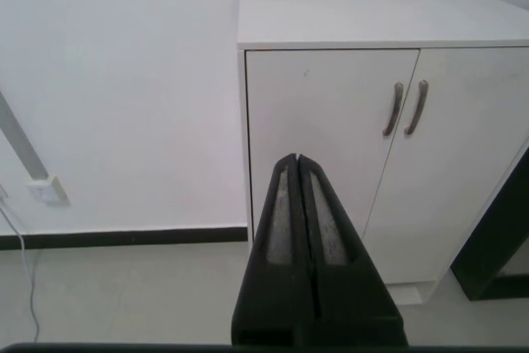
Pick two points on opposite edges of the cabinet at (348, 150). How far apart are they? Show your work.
Physical size ≈ 42.1 cm
Edge pixels: (245, 150), (523, 150)
Size in pixels = 523 − 245 = 278 px
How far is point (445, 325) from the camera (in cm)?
80.0
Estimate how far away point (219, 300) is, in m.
0.83
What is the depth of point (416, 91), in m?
0.41
